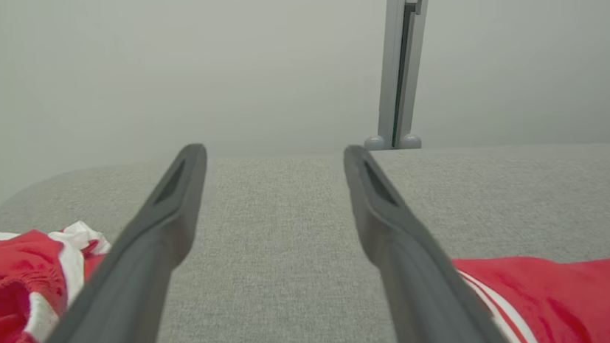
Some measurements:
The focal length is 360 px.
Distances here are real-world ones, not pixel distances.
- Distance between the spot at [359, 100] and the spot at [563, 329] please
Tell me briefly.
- That's roughly 0.522 m.
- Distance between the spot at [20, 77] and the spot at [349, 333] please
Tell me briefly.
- That's roughly 0.726 m.
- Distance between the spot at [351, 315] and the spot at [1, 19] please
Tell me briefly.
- That's roughly 0.727 m.
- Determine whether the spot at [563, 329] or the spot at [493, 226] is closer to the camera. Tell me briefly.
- Should be the spot at [563, 329].
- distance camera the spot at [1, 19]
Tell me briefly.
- Close to 0.557 m.
